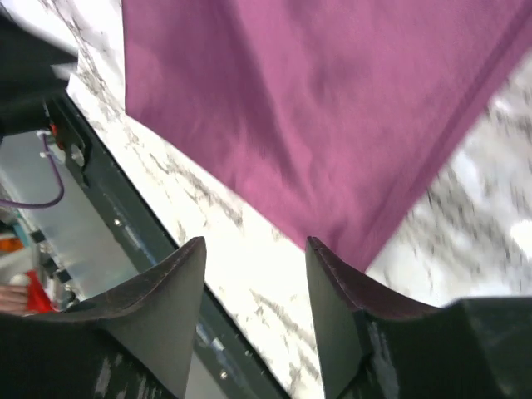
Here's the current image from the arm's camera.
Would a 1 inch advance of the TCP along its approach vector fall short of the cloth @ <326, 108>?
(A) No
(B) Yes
(B)
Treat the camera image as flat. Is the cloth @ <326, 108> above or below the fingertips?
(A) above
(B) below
(A)
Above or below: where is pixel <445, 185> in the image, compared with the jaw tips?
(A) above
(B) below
(A)
